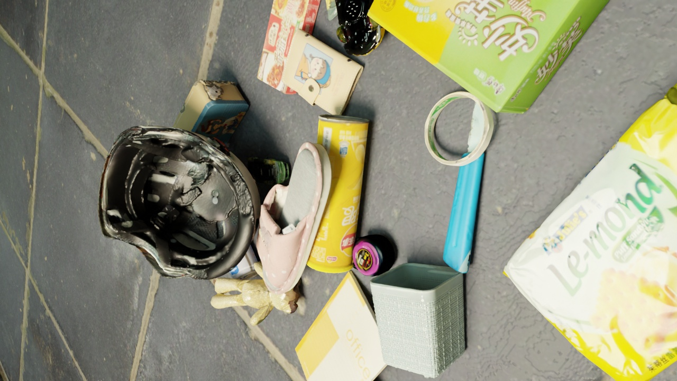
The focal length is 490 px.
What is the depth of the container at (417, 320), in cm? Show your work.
Opposite edges: (416, 263), (416, 374)
Physical size parallel to the image plane ≈ 13.7 cm
Size in pixels = 374 − 263 = 111 px
Depth = focal length × physical size ÷ size in pixels = 490 × 13.7 ÷ 111 = 60.5 cm
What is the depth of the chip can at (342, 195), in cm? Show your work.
Opposite edges: (345, 116), (332, 273)
Physical size parallel to the image plane ≈ 22.0 cm
Size in pixels = √((345 − 332)² + (273 − 116)²) = 158 px
Depth = focal length × physical size ÷ size in pixels = 490 × 22.0 ÷ 158 = 68.2 cm
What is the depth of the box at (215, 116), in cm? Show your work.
Opposite edges: (228, 81), (202, 134)
Physical size parallel to the image plane ≈ 10.6 cm
Size in pixels = √((228 − 202)² + (134 − 81)²) = 59 px
Depth = focal length × physical size ÷ size in pixels = 490 × 10.6 ÷ 59 = 88.0 cm
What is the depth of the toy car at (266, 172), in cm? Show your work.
Opposite edges: (247, 166), (290, 171)
Physical size parallel to the image plane ≈ 7.1 cm
Size in pixels = √((290 − 247)² + (171 − 166)²) = 43 px
Depth = focal length × physical size ÷ size in pixels = 490 × 7.1 ÷ 43 = 80.9 cm
